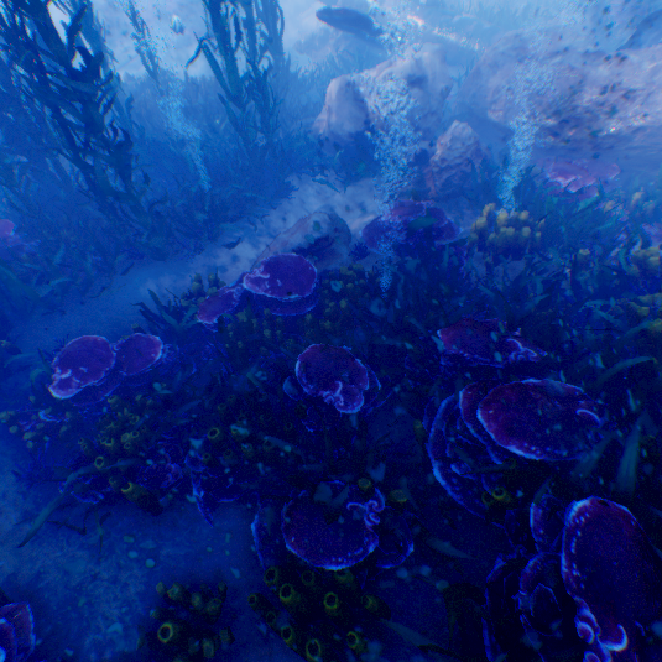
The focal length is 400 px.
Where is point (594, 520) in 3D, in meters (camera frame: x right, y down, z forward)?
(1.69, 1.22, 2.63)

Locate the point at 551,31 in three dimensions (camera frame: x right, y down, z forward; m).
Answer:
(5.30, -7.24, 9.90)

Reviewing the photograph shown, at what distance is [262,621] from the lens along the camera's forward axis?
381cm

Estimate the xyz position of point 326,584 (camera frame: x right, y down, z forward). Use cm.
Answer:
(-5, 229, 355)

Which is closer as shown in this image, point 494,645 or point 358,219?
point 494,645

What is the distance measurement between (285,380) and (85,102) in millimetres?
5087

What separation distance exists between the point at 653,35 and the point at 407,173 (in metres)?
6.81

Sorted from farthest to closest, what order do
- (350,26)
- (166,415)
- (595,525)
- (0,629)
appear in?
(350,26), (166,415), (0,629), (595,525)

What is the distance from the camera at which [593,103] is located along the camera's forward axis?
8.23 meters

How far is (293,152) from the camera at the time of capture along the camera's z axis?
10.7 m

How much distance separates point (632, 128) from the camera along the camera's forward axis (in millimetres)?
7833

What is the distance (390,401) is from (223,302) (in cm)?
330

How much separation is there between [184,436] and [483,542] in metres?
3.61

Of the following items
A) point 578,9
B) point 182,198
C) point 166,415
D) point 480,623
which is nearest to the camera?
point 480,623

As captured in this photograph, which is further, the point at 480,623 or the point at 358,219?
the point at 358,219

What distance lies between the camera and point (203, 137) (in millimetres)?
10214

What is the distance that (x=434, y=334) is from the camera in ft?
18.4

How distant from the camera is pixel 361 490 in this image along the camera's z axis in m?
3.93

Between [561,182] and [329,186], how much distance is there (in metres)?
5.28

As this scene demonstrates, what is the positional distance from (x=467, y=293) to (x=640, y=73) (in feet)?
19.0

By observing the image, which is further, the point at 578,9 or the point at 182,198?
the point at 578,9

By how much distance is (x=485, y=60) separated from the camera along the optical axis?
1068 cm

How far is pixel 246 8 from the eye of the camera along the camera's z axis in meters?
8.46
